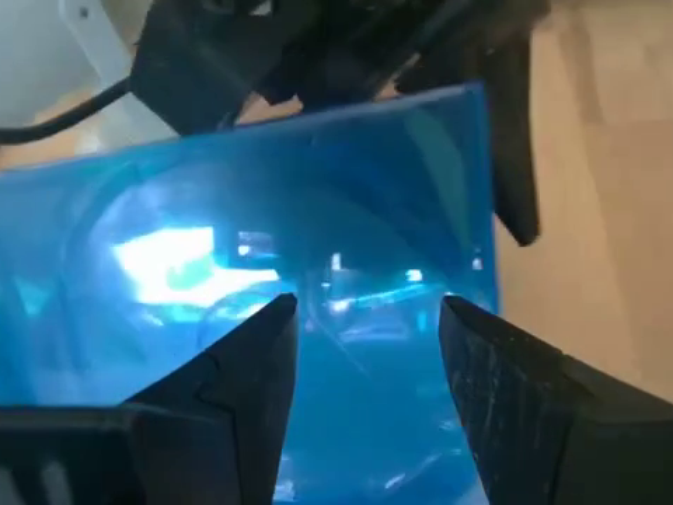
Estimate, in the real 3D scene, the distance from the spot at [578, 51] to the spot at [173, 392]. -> 338 millimeters
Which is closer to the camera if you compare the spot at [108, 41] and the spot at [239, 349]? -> the spot at [239, 349]
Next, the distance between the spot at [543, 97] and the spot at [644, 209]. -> 101 millimeters
